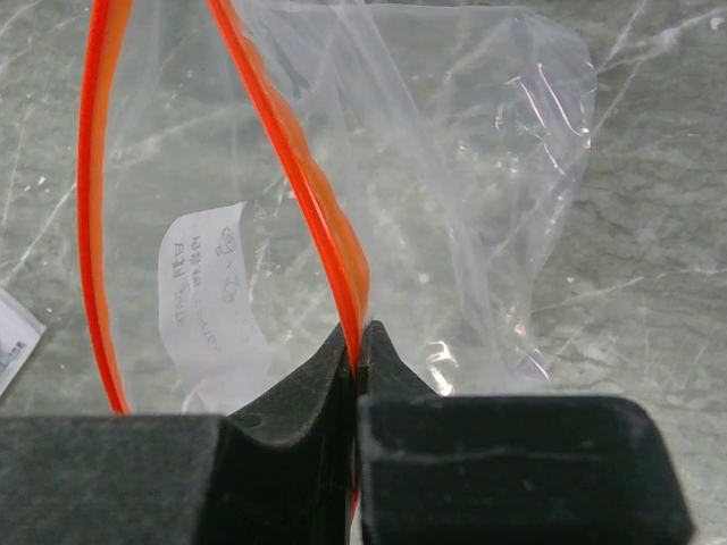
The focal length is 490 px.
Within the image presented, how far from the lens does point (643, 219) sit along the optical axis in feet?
1.057

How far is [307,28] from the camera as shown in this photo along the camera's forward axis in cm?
37.1

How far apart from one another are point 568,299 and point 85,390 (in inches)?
13.92

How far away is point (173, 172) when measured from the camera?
376 millimetres

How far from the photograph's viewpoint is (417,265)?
342 millimetres

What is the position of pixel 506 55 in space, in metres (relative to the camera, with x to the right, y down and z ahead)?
(0.102, -0.155, 0.346)

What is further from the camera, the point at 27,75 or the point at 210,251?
the point at 27,75

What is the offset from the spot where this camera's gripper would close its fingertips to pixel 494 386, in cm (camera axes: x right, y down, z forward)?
(8.9, 5.9, 17.8)

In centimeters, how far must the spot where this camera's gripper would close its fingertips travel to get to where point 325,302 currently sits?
20.2

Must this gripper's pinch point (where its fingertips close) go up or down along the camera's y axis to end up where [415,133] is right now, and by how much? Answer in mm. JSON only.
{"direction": "up", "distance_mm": 117}

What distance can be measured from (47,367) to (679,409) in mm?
448

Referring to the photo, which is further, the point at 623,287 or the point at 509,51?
the point at 509,51

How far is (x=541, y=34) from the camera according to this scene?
34.3 centimetres

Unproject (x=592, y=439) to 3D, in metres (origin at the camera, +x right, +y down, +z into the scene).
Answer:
(0.015, 0.011, 0.033)

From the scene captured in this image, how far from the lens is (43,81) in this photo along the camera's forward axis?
1.311 ft

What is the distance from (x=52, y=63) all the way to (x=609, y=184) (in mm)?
437

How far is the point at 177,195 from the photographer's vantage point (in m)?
0.373

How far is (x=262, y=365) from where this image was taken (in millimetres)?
351

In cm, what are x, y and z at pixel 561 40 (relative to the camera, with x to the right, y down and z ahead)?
(14.0, -16.4, 34.1)

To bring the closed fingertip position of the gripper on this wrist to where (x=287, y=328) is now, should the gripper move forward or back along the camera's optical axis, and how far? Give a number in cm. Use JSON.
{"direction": "forward", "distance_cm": 20.2}

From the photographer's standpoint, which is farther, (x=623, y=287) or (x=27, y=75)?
(x=27, y=75)

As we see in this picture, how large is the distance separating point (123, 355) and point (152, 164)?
146 millimetres

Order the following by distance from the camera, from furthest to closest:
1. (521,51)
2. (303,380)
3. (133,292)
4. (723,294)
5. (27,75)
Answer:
(27,75), (133,292), (521,51), (723,294), (303,380)

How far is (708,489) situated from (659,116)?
0.246 metres

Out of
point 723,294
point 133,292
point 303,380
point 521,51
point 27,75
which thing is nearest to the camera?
point 303,380

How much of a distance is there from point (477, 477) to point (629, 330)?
333 millimetres

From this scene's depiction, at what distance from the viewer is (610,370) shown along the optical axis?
1.041 feet
